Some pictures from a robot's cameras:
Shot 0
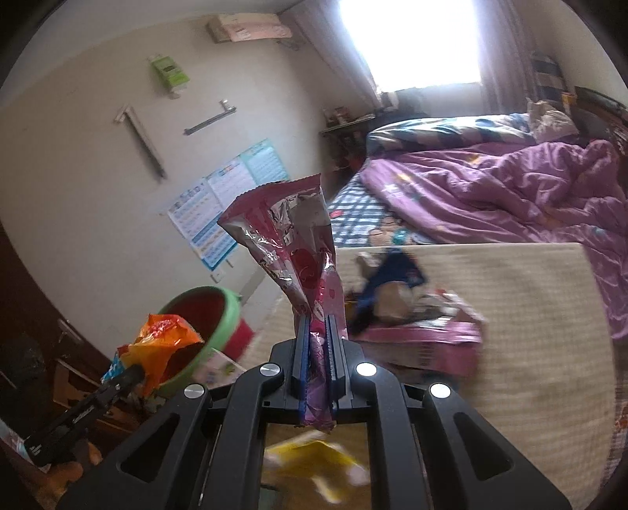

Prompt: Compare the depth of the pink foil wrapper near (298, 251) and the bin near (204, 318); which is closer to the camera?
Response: the pink foil wrapper

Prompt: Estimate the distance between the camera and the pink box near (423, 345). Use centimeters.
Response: 19.0 cm

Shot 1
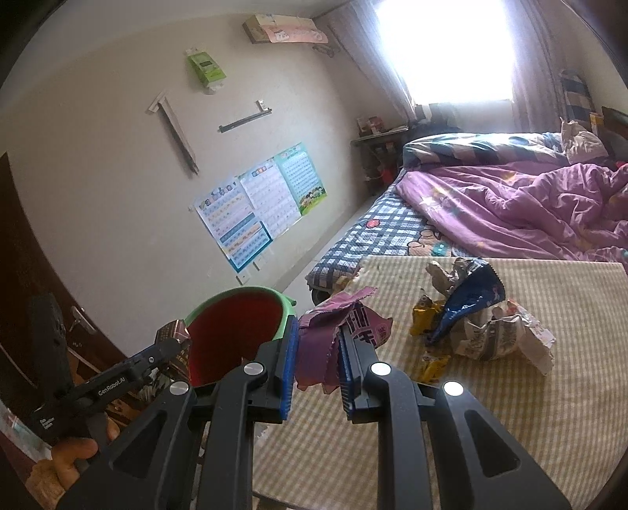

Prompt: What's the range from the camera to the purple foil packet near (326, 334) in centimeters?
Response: 10.6 cm

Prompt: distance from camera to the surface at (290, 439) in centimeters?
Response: 22.6 cm

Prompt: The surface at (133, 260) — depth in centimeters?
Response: 111.4 cm

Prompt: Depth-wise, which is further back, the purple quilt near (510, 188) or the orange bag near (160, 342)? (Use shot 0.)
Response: the purple quilt

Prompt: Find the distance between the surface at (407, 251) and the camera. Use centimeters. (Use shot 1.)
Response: 95.7 cm

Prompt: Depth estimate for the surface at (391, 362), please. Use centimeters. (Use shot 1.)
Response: 26.5 cm

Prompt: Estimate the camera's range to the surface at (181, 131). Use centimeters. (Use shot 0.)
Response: 132.5 cm

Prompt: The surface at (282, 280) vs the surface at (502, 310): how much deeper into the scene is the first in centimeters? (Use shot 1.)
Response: 173.8 cm

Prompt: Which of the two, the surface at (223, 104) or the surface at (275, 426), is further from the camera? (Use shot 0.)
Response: the surface at (223, 104)

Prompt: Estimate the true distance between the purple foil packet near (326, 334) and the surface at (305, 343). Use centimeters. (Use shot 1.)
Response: 1.1 cm

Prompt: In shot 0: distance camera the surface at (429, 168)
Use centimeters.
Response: 115.9 cm

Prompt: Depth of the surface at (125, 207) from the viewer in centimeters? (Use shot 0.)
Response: 110.4 cm

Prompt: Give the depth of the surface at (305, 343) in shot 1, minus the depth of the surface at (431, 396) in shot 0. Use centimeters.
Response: 4.6 cm

